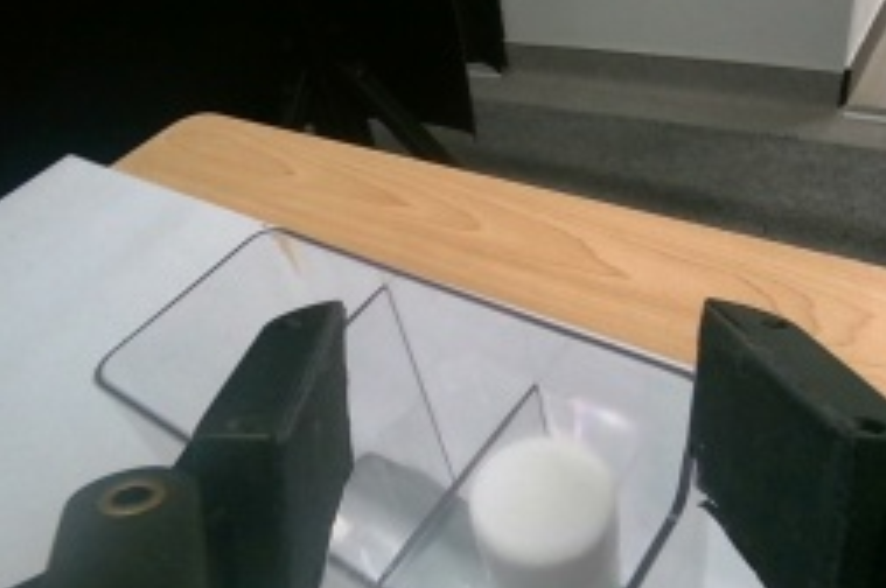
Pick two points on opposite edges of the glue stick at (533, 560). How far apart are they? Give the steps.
Actual span ≈ 2.3 cm
Opposite edges: (483, 563), (616, 556)
Span in pixels = √((616 - 483)² + (563 - 556)²) = 133 px
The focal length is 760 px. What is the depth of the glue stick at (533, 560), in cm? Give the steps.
Distance = focal length × actual span / span in pixels = 760 × 2.3 / 133 = 13.1 cm
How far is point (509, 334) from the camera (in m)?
0.190
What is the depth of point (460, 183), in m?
0.421
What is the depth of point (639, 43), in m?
1.562
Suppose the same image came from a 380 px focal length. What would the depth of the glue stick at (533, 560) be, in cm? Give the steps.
Distance = focal length × actual span / span in pixels = 380 × 2.3 / 133 = 6.6 cm
